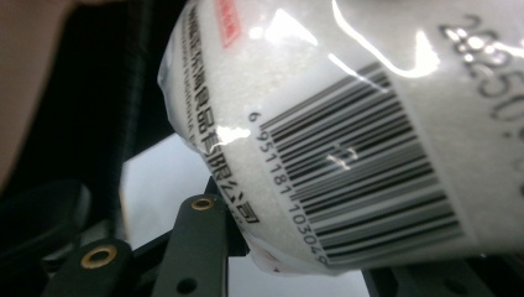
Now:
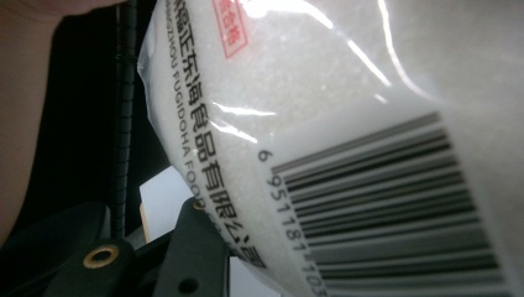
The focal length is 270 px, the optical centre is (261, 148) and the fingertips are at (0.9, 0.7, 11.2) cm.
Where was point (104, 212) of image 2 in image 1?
[82, 190]
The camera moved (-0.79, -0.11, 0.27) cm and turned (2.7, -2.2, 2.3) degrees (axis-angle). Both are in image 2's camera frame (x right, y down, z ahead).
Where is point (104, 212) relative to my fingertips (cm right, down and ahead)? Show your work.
In image 1: (82, 190)
Lens distortion: small
With the camera's turn undone = (82, 190) rotated by (-2.7, 2.2, -2.3) degrees = (97, 209)
Shift in x = 97 - 104 = -7 px, too small to triangulate
Estimated depth ≈ 24.8 cm
Right of the camera ≈ -14.6 cm
Down from the camera ≈ 5.9 cm
From the fingertips = (right, down, depth) - fingertips = (-14.6, 5.9, 24.8) - (0.9, 0.7, 11.2) = (-15.5, 5.2, 13.6) cm
Between the fingers? no
